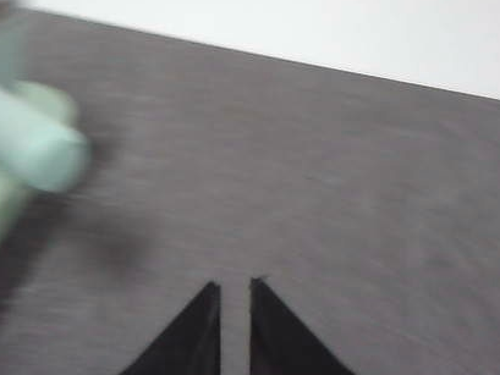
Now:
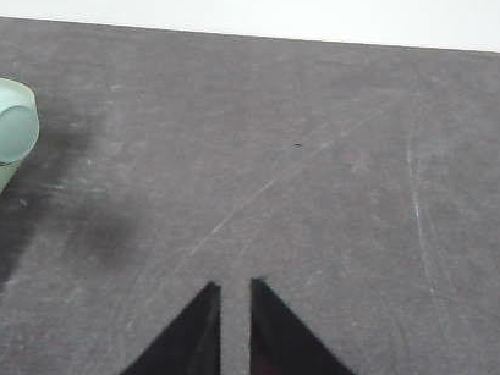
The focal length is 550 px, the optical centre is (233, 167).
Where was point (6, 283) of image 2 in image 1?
[25, 288]
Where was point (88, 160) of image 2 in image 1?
[109, 172]
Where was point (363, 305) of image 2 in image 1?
[352, 348]
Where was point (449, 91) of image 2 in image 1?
[462, 138]
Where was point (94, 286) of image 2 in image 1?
[105, 299]
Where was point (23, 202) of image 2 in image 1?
[44, 210]
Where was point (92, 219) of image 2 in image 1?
[108, 232]
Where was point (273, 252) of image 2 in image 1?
[273, 285]
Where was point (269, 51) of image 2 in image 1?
[293, 77]
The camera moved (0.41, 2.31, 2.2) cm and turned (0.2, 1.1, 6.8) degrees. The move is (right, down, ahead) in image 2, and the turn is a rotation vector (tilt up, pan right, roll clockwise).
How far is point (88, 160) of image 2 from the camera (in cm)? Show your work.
Same point in image 1: (109, 172)
Lens distortion: small
With the camera's turn undone = (109, 172) rotated by (-0.2, -1.1, -6.8) degrees = (99, 189)
Shift in y = 189 - 160 = 29 px
Pixels from centre = 189 - 167 = 22 px
Depth = (focal length × move down - pixels from centre × move ahead) / shift = (550 × 2.31 - 22 × 2.2) / 29 = (1270.5 - 48.4) / 29 = 1222.1 / 29 = 42.1 cm
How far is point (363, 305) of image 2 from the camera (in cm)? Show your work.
Same point in image 1: (352, 348)
Lens distortion: small
With the camera's turn undone = (352, 348) rotated by (-0.2, -1.1, -6.8) degrees = (362, 335)
Shift in y = 335 - 305 = 30 px
Pixels from centre = 335 - 167 = 168 px
Depth = (focal length × move down - pixels from centre × move ahead) / shift = (550 × 2.31 - 168 × 2.2) / 30 = (1270.5 - 369.6) / 30 = 900.9 / 30 = 30.0 cm
